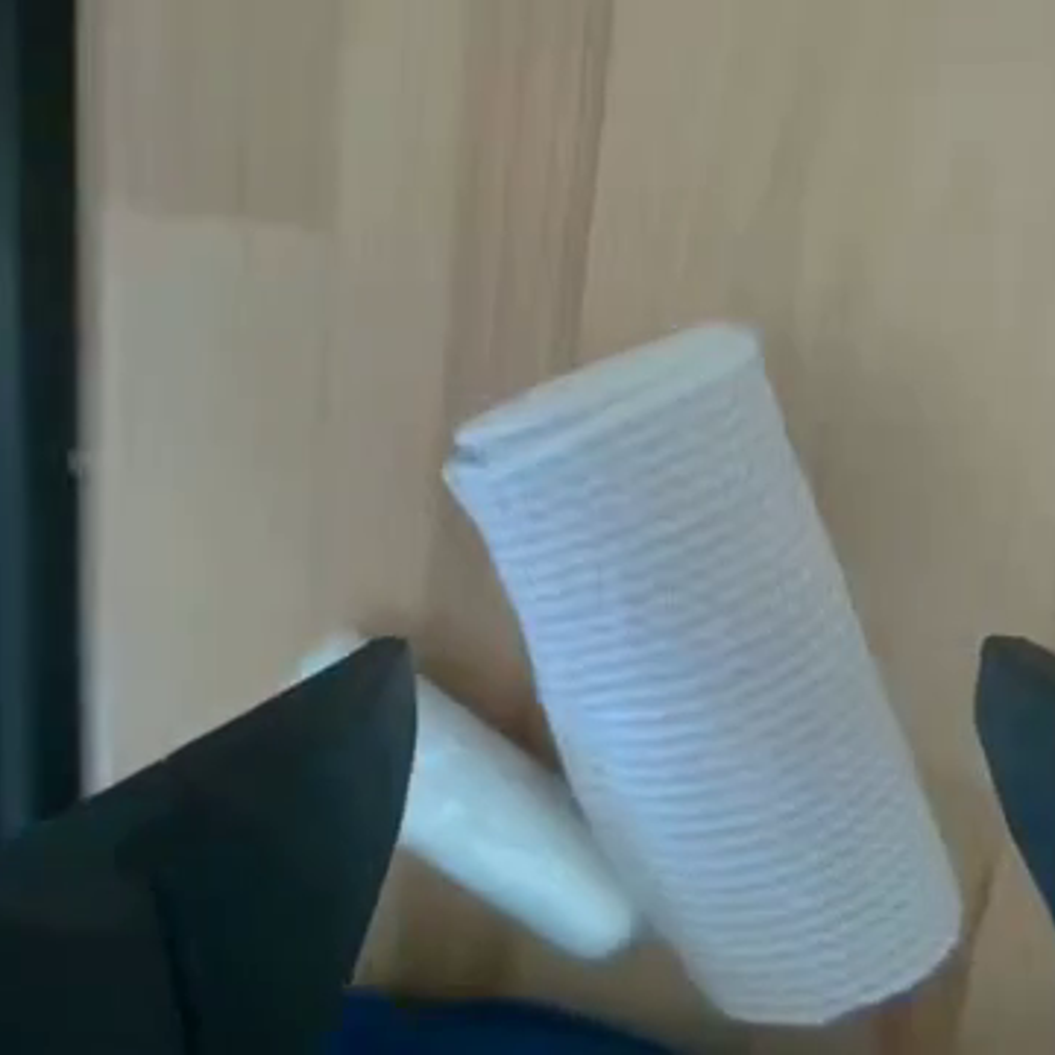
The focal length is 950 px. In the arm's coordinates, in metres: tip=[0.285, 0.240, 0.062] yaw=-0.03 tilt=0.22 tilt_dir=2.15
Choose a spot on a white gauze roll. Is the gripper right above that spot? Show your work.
White gauze roll: pixel (625, 482)
Spot straight below the gripper: (726, 620)
Gap right in the image ≈ -0.014 m
Gap up in the image ≈ 0.021 m
Image right, in the arm's axes = (cos(yaw), sin(yaw)) = (cos(-0.03), sin(-0.03)) = (1.000, -0.030)
Image up, in the arm's axes = (-sin(yaw), cos(yaw)) = (0.030, 1.000)
Move = gap right · image right + gap up · image up = -0.014 · (1.000, -0.030) + 0.021 · (0.030, 1.000) = (-0.013, 0.021) m
New position = tip + move = (0.285, 0.240) + (-0.013, 0.021) = (0.272, 0.261) m
Distance to move = √((-0.013)² + 0.021²) = 0.025 m
Lined up (within 0.02 m)? 0.025 ≥ 0.02, so no
